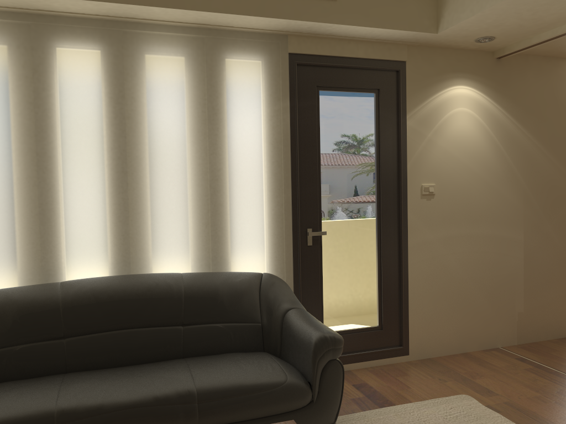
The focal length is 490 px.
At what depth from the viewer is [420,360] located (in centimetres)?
409

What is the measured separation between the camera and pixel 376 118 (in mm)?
3944

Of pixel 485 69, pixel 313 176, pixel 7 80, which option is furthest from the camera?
pixel 485 69

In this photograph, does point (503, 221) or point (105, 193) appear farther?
point (503, 221)

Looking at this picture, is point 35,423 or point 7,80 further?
point 7,80

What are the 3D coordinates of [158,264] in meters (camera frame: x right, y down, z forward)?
(-0.86, 0.36, 3.38)

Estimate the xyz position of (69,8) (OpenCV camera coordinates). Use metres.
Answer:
(-1.32, -1.26, 3.04)

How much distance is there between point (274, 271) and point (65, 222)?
148 cm

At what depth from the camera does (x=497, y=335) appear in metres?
4.36

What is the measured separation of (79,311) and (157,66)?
168 centimetres

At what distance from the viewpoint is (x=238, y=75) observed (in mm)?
3515

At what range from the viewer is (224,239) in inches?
139

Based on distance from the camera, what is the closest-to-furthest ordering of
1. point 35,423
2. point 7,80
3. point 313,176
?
point 35,423 → point 7,80 → point 313,176

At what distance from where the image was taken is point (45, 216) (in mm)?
3145

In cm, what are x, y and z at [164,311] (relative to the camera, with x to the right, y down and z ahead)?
(-72, 61, 299)

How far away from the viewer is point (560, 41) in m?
3.97

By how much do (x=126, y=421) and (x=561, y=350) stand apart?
146 inches

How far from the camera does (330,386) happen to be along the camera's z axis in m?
2.69

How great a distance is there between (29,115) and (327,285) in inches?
95.2

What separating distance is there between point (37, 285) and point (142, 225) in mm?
739

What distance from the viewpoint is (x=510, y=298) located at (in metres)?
4.39

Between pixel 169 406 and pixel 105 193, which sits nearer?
pixel 169 406

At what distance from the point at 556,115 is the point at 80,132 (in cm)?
405
